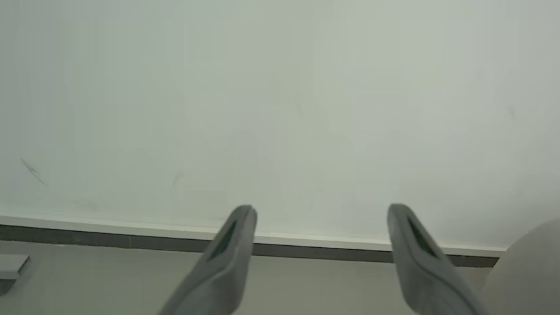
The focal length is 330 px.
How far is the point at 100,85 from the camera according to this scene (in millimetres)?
581

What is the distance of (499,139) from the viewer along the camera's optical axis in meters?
0.65

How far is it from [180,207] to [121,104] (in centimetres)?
23.0

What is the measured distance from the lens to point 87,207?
2.267 ft

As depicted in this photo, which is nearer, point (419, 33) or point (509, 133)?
point (419, 33)

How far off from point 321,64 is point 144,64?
29.2 centimetres

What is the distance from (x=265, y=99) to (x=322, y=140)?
13.5cm

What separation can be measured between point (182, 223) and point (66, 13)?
1.381 ft

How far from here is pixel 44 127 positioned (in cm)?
61.1

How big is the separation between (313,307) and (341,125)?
0.38 meters

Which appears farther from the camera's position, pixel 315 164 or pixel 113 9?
pixel 315 164

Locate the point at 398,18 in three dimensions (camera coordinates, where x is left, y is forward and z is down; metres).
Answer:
(-0.197, 0.546, -0.232)

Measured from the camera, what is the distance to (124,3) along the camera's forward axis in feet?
1.73

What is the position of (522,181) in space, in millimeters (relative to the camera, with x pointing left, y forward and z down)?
(-570, 705, 52)

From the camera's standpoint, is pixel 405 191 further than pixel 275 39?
Yes

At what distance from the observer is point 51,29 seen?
0.54 m

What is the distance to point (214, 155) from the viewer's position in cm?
64.9

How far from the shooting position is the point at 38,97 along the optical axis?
0.59 metres

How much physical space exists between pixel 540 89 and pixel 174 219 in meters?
0.80

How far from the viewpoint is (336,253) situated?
30.74 inches

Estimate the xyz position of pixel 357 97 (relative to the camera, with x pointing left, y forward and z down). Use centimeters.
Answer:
(-14.4, 60.5, -11.1)
